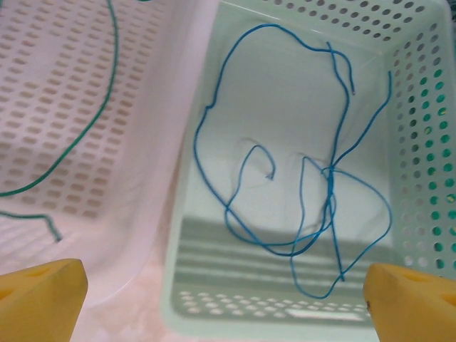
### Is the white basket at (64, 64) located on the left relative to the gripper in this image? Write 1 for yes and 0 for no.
1

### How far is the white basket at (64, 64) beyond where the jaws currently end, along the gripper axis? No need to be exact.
~201 millimetres

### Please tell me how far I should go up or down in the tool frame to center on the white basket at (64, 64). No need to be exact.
50 millimetres up

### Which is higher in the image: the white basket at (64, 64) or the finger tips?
the white basket at (64, 64)

